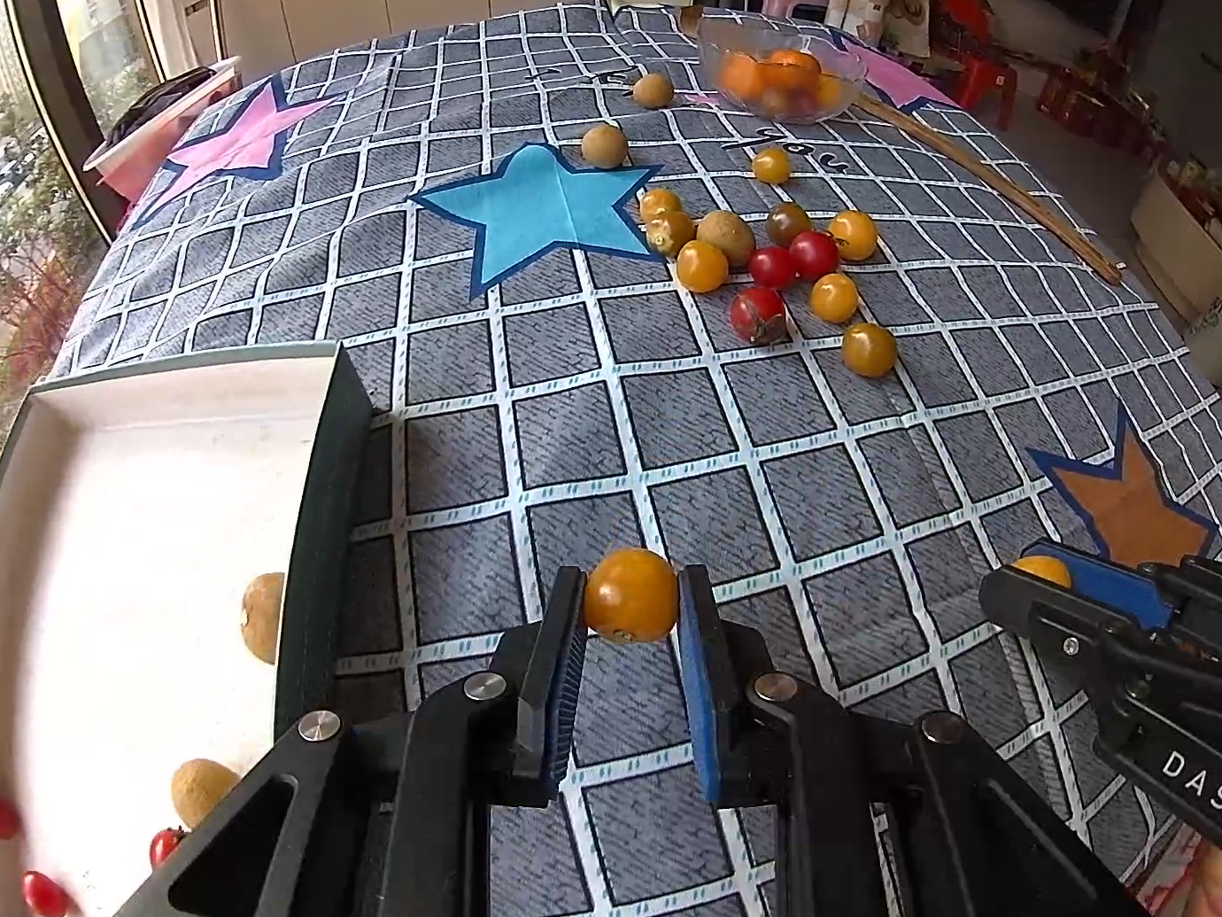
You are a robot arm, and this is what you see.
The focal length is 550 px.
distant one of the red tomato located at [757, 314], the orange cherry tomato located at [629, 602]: red tomato
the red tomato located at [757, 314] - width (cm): 2.1
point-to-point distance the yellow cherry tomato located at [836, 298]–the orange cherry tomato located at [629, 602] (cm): 15.9
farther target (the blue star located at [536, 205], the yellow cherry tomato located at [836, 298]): blue star
